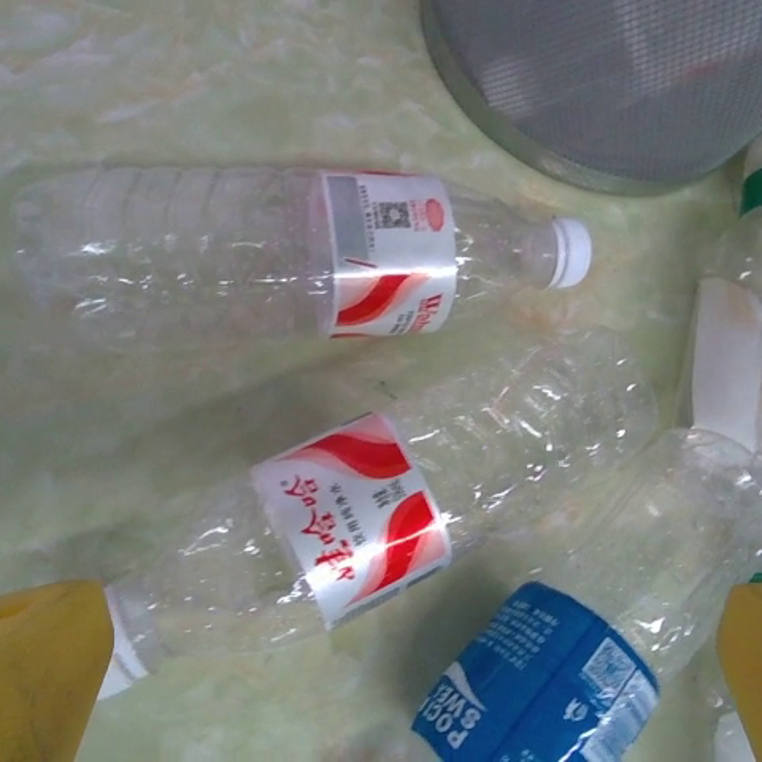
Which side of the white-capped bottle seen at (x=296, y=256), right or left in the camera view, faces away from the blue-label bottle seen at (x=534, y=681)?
left
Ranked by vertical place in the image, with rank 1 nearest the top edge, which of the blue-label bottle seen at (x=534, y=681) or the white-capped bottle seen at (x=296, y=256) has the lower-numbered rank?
the white-capped bottle
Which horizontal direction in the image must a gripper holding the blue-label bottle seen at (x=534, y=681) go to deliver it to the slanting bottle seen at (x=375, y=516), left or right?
left
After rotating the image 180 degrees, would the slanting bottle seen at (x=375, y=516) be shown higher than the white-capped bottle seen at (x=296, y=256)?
yes
